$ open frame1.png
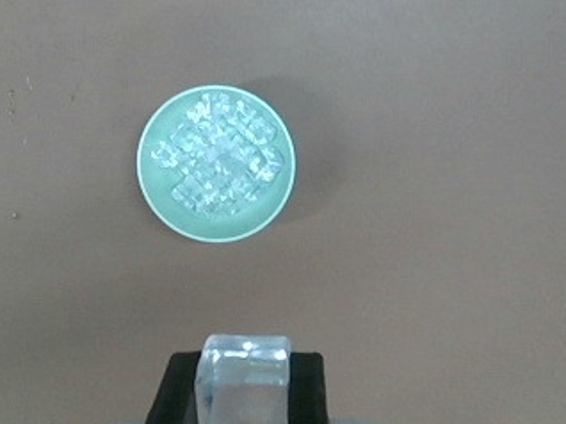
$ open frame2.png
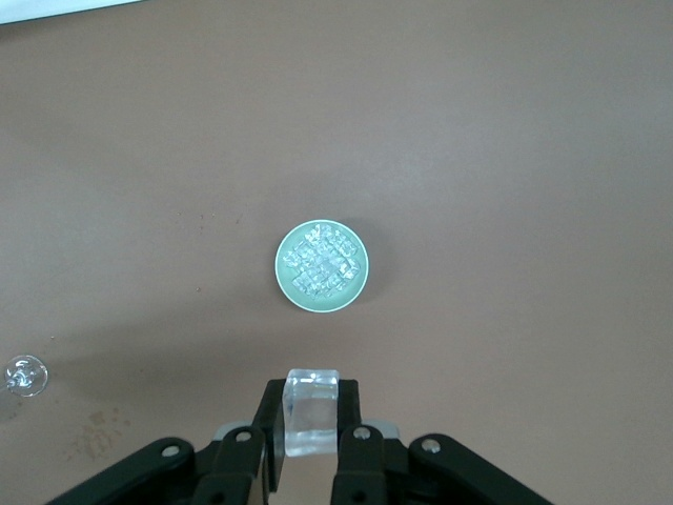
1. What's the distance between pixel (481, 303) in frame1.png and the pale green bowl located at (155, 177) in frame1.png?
~12.7 inches
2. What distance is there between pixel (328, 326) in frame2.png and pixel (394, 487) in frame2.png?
~21.3 inches
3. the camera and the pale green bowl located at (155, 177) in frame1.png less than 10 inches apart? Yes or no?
No
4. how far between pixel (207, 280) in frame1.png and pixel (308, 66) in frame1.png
~8.7 inches
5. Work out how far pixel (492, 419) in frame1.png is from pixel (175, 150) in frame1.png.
~15.6 inches
